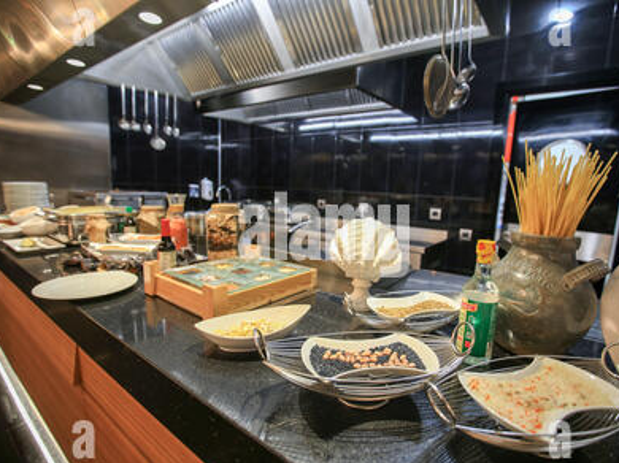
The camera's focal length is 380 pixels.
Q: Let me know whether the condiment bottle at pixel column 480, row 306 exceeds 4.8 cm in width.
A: Yes
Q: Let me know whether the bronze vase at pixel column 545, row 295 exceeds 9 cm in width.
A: Yes
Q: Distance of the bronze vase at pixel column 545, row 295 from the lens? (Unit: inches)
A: Roughly 28.5 in.
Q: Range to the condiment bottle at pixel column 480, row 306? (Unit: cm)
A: 71.6 cm or so.
